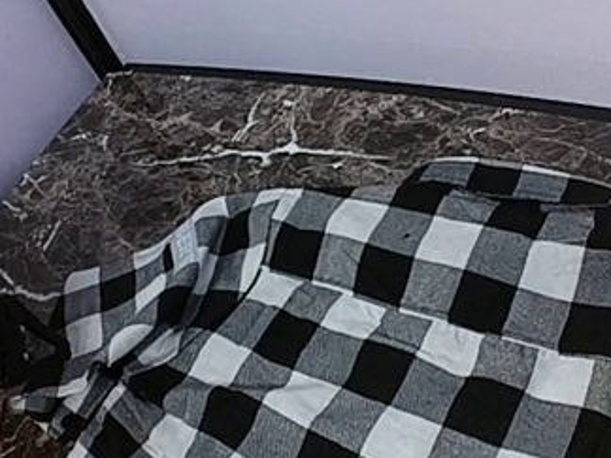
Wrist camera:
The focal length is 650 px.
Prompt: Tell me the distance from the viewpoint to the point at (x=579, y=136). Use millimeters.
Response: 493mm

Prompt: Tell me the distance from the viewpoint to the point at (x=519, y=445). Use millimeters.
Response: 365mm

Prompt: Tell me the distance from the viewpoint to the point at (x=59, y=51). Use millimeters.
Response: 815mm

